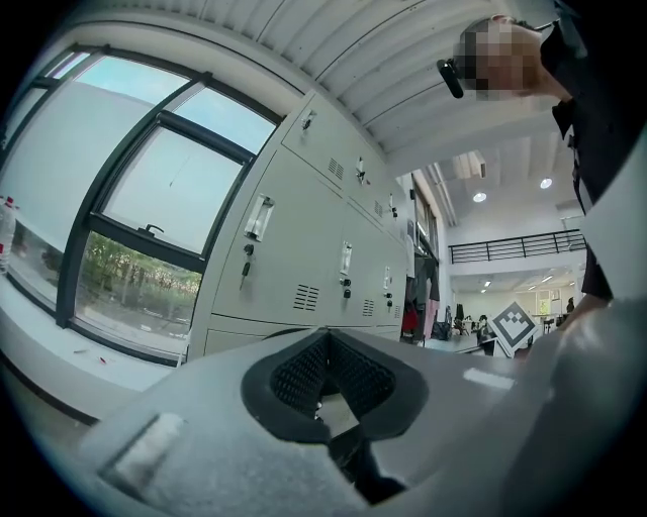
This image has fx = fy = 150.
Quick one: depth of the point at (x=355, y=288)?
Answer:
About 504mm from the camera.
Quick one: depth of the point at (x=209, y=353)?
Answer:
About 213mm from the camera.
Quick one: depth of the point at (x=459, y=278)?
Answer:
About 5092mm from the camera.
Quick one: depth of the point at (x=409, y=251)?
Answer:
About 1451mm from the camera.
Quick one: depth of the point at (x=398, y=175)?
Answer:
About 1719mm from the camera.
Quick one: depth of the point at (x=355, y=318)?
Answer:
About 490mm from the camera.
